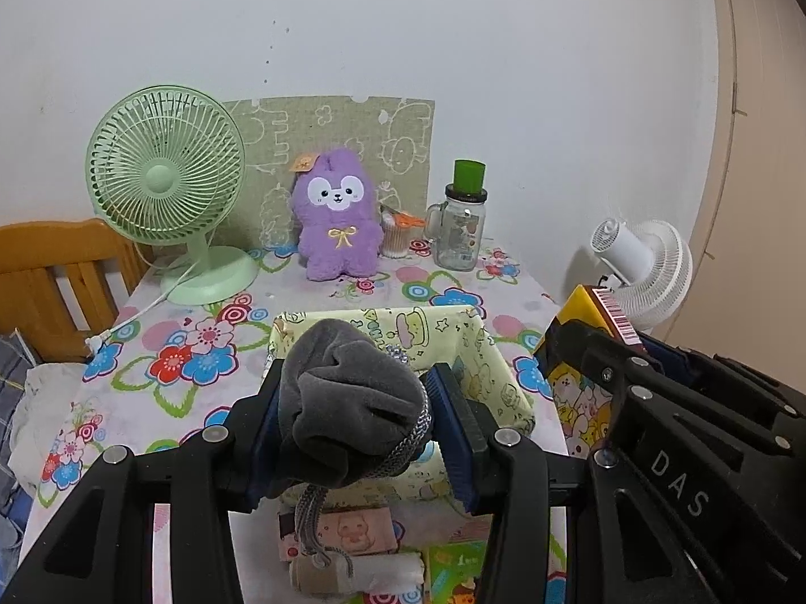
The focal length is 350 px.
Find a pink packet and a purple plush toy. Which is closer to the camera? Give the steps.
Pink packet: pixel (358, 532), depth ≈ 21.9 cm
Purple plush toy: pixel (333, 200), depth ≈ 53.9 cm
Comparison: 21.9 < 53.9
Answer: pink packet
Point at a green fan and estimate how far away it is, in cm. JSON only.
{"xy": [166, 152], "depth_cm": 34.6}
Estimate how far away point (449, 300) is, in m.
0.51
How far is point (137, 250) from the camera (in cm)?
57.5
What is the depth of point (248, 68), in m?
0.49
